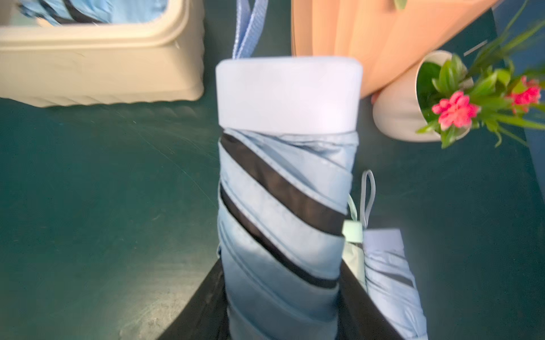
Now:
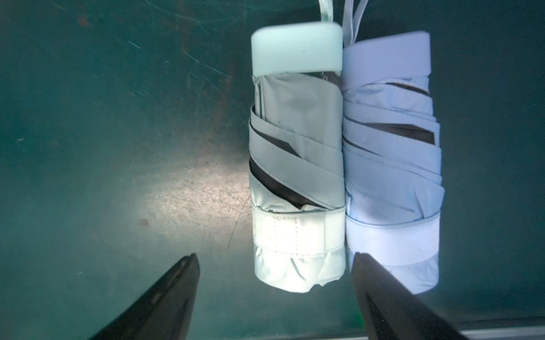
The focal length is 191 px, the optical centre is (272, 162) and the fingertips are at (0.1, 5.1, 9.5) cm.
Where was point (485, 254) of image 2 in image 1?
out of view
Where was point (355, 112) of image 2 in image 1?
[371, 264]
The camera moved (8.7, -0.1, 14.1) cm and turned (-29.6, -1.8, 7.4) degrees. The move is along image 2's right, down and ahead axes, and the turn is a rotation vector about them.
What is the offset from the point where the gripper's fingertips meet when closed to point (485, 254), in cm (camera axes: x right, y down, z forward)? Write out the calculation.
Match in image 1: out of view, so can't triangulate
Estimated depth ≈ 17.6 cm
Right of the camera ≈ 19.7 cm
Down from the camera ≈ 8.1 cm
Offset = (right, down, depth) - fingertips = (19.7, 8.1, 17.6) - (0.1, 5.1, 9.5) = (19.6, 3.0, 8.1) cm
Is that point where the fingertips would close? no
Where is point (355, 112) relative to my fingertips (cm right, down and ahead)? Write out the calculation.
Match in image 1: (371, 264)
Lens distortion: small, but non-square pixels can throw off triangulation
Estimated depth ≈ 11.9 cm
Right of the camera ≈ 5.2 cm
Down from the camera ≈ -2.9 cm
Offset = (right, down, depth) - fingertips = (5.2, -2.9, 11.9) - (0.1, 5.1, 9.5) = (5.1, -8.0, 2.4) cm
Is that point where the fingertips would close? no
